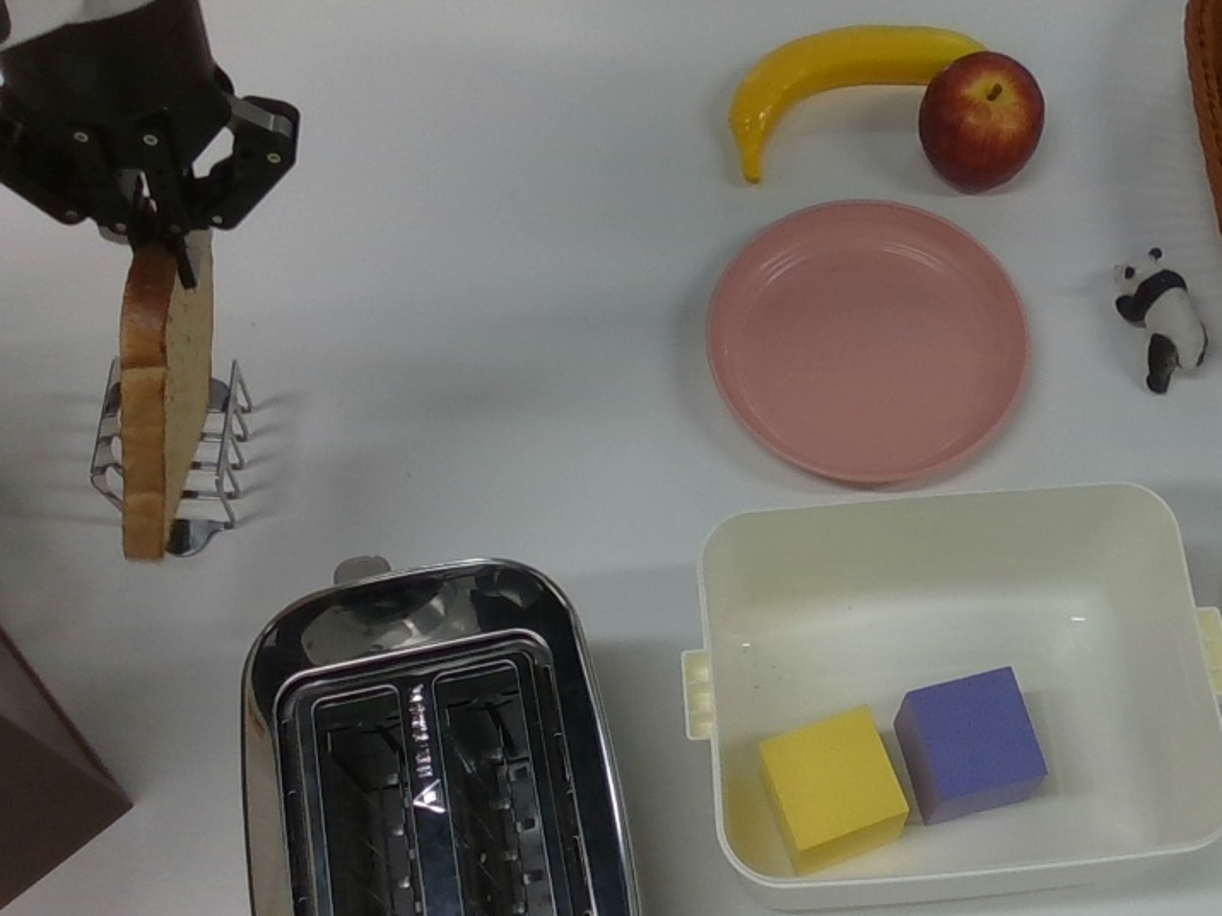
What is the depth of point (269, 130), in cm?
61.1
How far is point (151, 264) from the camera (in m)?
0.67
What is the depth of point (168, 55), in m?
0.55
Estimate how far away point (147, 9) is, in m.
0.53
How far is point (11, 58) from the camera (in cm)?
53.6
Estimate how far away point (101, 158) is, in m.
0.59
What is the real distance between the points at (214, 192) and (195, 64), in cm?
8.4
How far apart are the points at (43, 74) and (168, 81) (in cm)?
4.1
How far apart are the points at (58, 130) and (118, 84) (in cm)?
6.6
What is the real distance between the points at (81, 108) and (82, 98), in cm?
0.5
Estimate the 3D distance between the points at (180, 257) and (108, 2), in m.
0.17
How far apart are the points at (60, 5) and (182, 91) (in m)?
0.07
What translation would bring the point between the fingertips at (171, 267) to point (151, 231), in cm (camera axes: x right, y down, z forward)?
-0.2, -1.3, -1.8
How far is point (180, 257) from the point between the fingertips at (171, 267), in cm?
2.6
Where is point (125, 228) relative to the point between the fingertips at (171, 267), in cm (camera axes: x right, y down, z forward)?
-0.2, -1.1, -4.2
